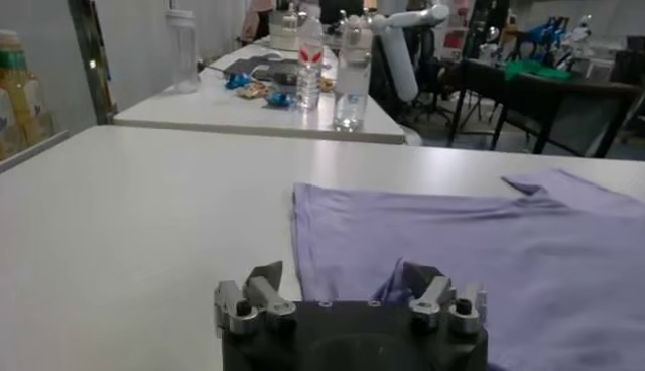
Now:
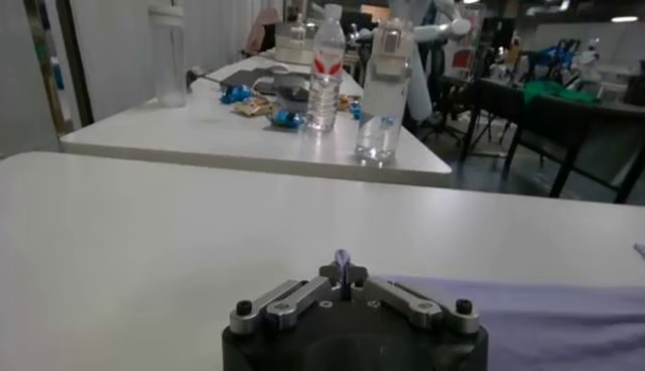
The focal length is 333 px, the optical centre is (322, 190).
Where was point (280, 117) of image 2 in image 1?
[275, 98]
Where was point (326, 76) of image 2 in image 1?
[309, 63]
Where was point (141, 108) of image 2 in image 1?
[162, 94]
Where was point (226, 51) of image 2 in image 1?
[222, 40]
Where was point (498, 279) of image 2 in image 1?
[412, 191]
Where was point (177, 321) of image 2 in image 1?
[218, 206]
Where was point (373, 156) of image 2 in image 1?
[346, 125]
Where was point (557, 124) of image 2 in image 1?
[534, 100]
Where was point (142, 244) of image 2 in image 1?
[190, 174]
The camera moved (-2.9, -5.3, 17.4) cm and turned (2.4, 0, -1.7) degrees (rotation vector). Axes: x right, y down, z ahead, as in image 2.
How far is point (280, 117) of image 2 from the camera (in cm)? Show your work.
Match in image 1: (275, 98)
Lens distortion: small
With the camera's turn undone = (275, 98) rotated by (-2.4, 0, 1.7) degrees = (278, 112)
Shift in y = 112 - 117 = -5 px, too small to triangulate
Estimated depth ≈ 64.2 cm
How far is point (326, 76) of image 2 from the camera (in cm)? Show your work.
Match in image 1: (309, 63)
Lens distortion: small
With the camera's turn undone = (309, 63) rotated by (-2.4, 0, 1.7) degrees = (313, 78)
Shift in x = 313 - 326 = -13 px
Pixels from centre = 313 - 322 = -9 px
Depth = (focal length × move right - pixels from centre × move ahead) / shift = (333 × (-2.9) - (-9) × 17.4) / (-13) = (-965.7 - (-156.6)) / (-13) = -809.1 / (-13) = 62.2 cm
